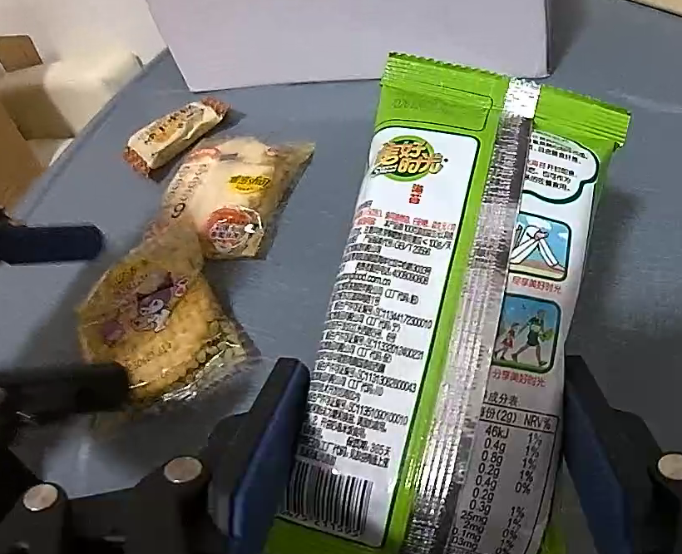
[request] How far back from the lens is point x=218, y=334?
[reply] Roughly 22.4 centimetres
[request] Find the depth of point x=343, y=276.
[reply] Roughly 11.3 centimetres
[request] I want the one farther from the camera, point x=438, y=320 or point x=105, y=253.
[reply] Point x=105, y=253
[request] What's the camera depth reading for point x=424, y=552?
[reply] Roughly 9.1 centimetres
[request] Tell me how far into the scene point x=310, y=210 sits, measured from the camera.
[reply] Roughly 26.9 centimetres
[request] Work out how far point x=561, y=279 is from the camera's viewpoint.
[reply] Roughly 10.5 centimetres
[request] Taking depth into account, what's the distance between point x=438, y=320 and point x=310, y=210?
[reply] Roughly 17.5 centimetres
